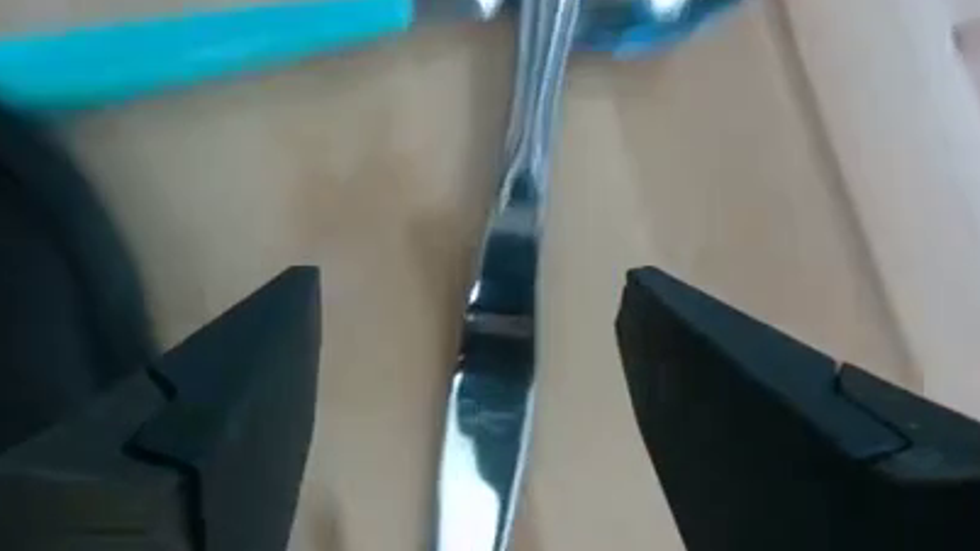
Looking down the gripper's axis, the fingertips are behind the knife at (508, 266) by 7.2cm.
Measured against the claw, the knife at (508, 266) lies right.
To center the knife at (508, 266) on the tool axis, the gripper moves 1.2cm right and 3.0cm down.
